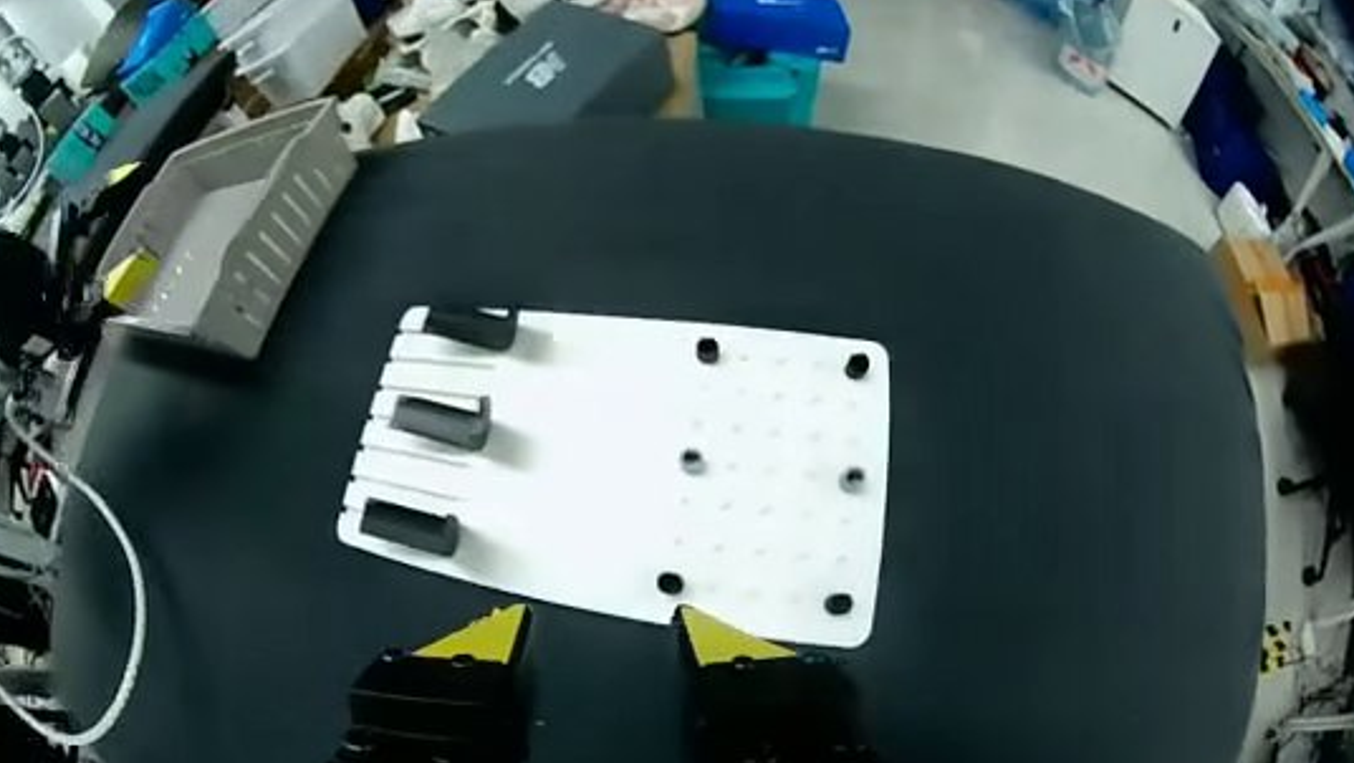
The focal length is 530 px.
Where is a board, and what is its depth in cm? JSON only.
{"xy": [622, 456], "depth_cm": 27.1}
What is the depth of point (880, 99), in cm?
133.3
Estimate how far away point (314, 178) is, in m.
0.39
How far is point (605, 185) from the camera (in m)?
0.35
